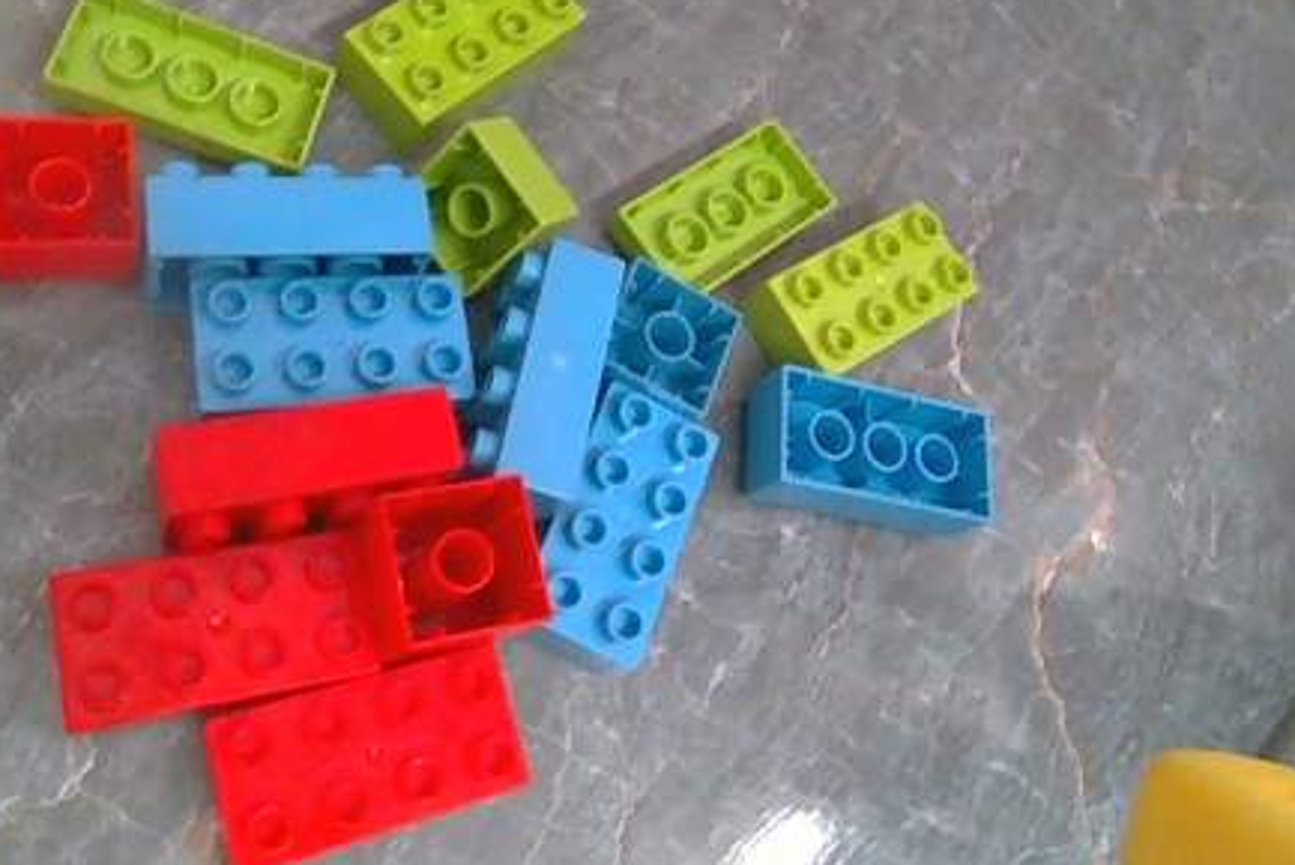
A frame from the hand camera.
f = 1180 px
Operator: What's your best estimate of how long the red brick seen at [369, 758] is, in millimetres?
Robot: 64 millimetres.
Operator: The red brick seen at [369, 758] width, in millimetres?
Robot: 31 millimetres.
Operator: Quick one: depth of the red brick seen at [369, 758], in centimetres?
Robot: 24.3 centimetres.
